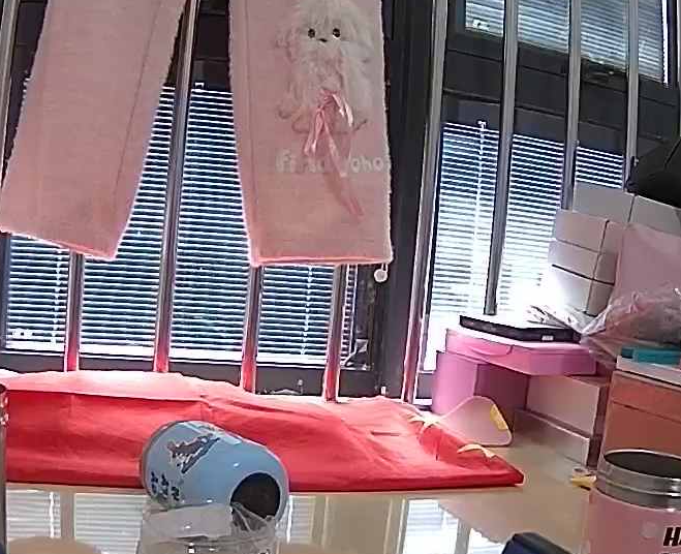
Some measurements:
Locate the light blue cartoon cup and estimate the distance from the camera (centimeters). x=213, y=472, 55.6 cm
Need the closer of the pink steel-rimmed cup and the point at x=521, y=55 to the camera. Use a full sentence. For the pink steel-rimmed cup versus the point at x=521, y=55, closer to the camera is the pink steel-rimmed cup.
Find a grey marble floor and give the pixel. No grey marble floor in view, so I can't say.
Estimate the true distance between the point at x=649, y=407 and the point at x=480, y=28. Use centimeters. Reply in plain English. Straight-line distance, the point at x=649, y=407 to the point at x=480, y=28: 76.5 cm.
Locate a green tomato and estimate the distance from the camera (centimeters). There isn't a green tomato in this view.
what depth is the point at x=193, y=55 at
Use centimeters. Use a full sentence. The image puts the point at x=193, y=55 at a depth of 111.3 cm.
